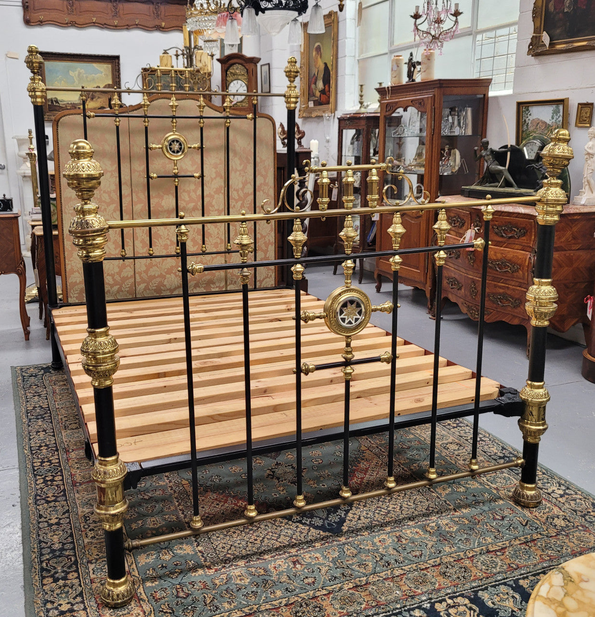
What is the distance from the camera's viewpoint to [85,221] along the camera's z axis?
1.73 m

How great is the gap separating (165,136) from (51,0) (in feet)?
20.8

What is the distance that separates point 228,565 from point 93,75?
342 inches

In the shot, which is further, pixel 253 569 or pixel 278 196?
pixel 278 196

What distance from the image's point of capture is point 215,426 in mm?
2299

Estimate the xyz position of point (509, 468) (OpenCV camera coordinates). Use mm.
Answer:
(889, 671, 2725)

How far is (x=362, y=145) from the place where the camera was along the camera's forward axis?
258 inches

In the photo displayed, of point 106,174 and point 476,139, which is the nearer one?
point 106,174

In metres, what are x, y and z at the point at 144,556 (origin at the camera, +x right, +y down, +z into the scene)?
(-0.51, 0.82, 2.16)

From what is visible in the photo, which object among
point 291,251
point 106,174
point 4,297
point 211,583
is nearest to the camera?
point 211,583

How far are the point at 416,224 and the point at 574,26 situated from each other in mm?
1918

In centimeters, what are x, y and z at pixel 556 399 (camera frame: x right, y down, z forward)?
(143, 50, 356)

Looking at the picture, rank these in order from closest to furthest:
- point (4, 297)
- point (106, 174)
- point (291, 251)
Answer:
point (106, 174), point (291, 251), point (4, 297)

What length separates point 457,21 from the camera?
5277 millimetres

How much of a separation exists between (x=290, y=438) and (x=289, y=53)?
766 cm

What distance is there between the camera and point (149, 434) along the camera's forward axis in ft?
7.42

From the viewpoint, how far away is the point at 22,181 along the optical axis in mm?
8547

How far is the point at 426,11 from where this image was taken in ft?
19.3

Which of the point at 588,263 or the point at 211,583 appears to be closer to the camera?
the point at 211,583

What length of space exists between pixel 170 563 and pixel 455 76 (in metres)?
5.17

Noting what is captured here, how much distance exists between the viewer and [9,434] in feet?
10.3

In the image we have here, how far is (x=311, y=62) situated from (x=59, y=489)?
22.4ft

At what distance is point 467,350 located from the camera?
14.6 feet
